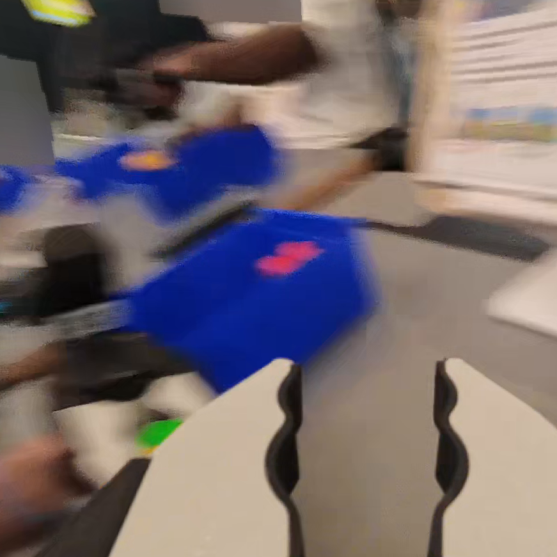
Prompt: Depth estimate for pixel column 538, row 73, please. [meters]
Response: 0.377 meters

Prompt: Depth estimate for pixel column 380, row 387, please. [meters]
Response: 0.467 meters

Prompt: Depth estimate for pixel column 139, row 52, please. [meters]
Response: 4.083 meters

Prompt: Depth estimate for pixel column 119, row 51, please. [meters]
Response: 4.036 meters

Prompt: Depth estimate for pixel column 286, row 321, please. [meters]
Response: 0.533 meters

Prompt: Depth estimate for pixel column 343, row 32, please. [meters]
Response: 1.415 meters

